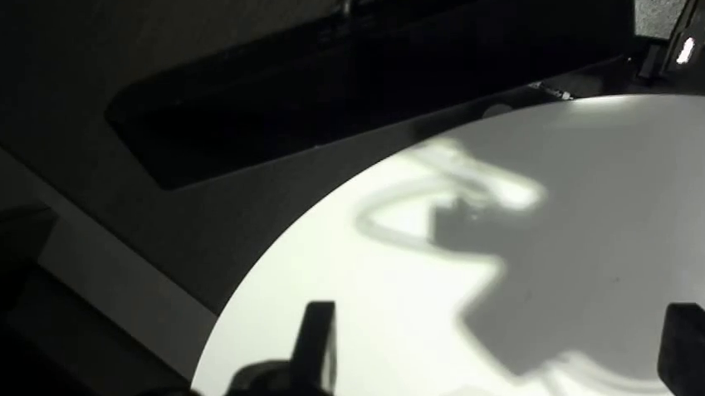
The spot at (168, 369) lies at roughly 173.4 cm from the camera.
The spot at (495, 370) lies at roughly 60.0 cm from the camera.
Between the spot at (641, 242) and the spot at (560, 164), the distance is 10.2 cm.
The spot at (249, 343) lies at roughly 68.3 cm from the camera.
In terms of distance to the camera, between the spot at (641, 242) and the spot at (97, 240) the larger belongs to the spot at (97, 240).
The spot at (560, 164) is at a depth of 55.2 cm.
